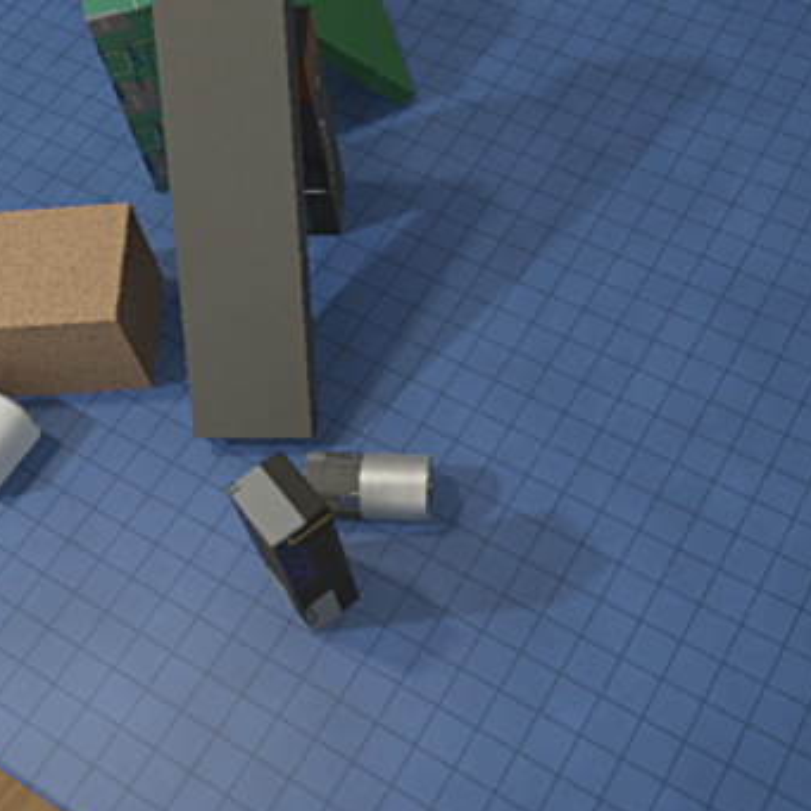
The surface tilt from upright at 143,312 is 0°.
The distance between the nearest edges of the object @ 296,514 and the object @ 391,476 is 1.1 cm.
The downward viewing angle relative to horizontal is 60°.
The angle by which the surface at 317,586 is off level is 90°.
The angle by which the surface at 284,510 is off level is 0°.
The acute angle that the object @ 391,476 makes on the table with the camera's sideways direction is 5°.
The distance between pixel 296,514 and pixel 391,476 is 9.8 cm.
